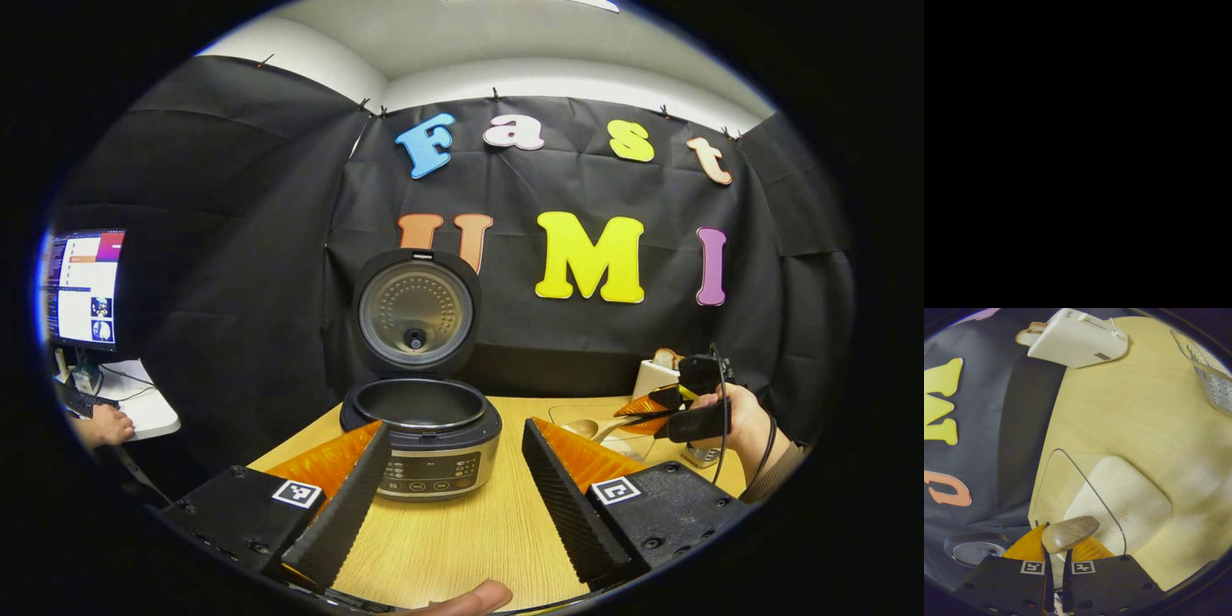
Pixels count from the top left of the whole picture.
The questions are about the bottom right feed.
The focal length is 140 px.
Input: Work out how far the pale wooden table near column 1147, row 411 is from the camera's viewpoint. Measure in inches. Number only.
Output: 8.6
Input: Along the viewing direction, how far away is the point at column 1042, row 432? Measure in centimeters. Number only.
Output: 52.4
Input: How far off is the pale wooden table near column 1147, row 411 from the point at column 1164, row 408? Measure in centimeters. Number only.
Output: 3.6
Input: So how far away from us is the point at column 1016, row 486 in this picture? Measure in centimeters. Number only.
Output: 63.6
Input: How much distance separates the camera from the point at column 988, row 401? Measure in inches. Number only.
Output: 12.9
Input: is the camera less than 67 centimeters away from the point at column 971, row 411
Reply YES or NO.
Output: YES
